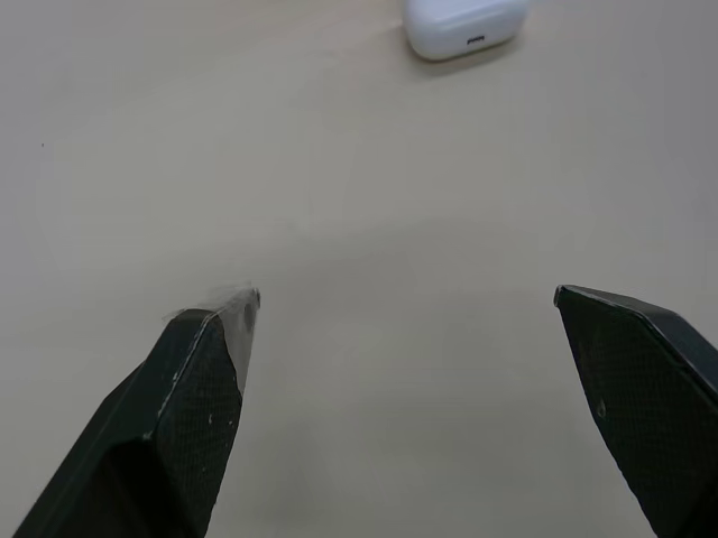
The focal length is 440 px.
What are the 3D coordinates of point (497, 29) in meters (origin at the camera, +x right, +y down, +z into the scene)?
(0.056, -0.095, 0.171)

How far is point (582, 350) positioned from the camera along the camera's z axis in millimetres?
87

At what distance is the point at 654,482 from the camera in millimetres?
66

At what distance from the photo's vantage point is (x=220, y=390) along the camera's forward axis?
0.244 ft

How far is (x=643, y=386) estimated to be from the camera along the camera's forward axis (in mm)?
70

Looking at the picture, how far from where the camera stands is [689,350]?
2.53 inches

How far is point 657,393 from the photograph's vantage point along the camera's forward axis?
0.218 ft

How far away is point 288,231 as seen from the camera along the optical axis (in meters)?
0.155

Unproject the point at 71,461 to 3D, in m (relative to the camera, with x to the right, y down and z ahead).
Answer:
(-0.036, 0.024, 0.056)

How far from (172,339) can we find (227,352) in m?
0.012

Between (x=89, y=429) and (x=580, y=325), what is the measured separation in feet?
0.286

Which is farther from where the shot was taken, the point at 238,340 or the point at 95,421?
the point at 238,340

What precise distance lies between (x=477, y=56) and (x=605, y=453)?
6.18 inches

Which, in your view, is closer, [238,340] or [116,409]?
[116,409]

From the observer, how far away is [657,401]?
0.066 meters

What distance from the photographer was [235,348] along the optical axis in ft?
0.271

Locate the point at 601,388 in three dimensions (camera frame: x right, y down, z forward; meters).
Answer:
(0.045, 0.022, 0.080)

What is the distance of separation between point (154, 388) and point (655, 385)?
7.4 centimetres

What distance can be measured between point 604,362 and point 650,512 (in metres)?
0.025
